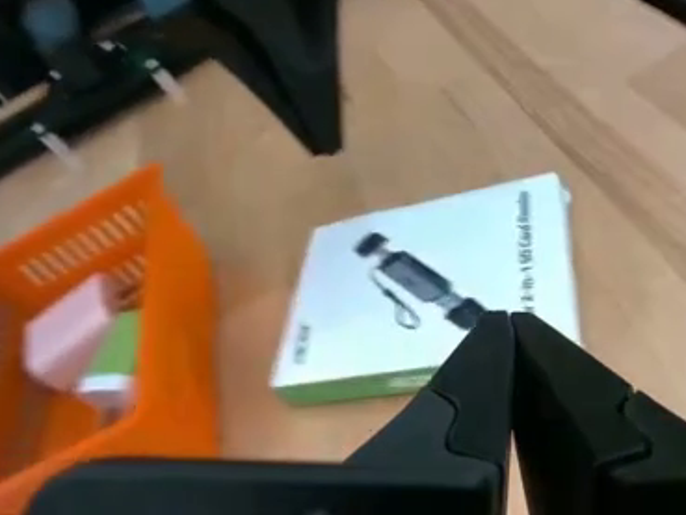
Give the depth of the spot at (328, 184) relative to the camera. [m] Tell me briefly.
In this image, the depth of the spot at (328, 184) is roughly 0.335 m.
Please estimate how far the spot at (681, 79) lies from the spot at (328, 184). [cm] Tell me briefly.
Straight-line distance, the spot at (681, 79) to the spot at (328, 184): 18.8 cm.
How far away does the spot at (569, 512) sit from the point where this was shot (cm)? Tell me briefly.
The range from the camera to the spot at (569, 512) is 6.7 cm.
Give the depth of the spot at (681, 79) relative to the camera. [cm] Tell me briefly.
The camera is separated from the spot at (681, 79) by 26.0 cm.
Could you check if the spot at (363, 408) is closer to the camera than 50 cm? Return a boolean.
True
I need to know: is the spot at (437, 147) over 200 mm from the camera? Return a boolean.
True
